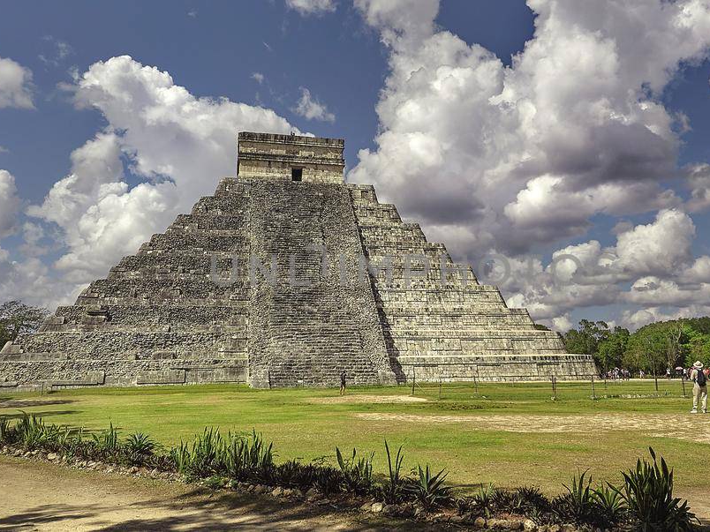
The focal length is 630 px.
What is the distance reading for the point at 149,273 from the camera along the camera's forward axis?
28.8 m

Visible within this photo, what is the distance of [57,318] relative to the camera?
87.7 ft

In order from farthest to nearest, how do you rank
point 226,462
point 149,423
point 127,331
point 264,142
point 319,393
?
point 264,142 → point 127,331 → point 319,393 → point 149,423 → point 226,462

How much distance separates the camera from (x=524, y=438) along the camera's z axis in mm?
8981

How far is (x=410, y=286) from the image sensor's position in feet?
98.5

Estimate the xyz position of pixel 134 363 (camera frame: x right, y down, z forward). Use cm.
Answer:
(-859, 386, 2586)

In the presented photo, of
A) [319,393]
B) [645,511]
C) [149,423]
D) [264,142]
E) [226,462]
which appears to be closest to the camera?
[645,511]

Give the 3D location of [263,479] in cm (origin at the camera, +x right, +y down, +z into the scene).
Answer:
(-87, 207, 626)

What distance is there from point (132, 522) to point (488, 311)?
973 inches

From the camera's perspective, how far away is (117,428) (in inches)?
451

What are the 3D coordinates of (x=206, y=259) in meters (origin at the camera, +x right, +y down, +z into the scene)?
(-6.73, -0.29, 29.80)

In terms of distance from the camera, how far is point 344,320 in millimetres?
26687

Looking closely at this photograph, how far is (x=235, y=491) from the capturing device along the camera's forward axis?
625 centimetres

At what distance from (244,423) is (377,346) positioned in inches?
554

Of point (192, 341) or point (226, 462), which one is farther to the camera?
point (192, 341)

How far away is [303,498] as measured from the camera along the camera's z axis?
18.9 feet

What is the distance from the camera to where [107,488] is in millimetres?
6700

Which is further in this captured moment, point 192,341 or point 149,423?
point 192,341

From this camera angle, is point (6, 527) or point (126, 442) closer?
point (6, 527)

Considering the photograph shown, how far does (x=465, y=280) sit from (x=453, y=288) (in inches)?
35.5

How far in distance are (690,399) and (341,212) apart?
2002 centimetres

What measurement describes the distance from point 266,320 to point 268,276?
122 inches

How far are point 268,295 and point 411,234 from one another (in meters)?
8.53
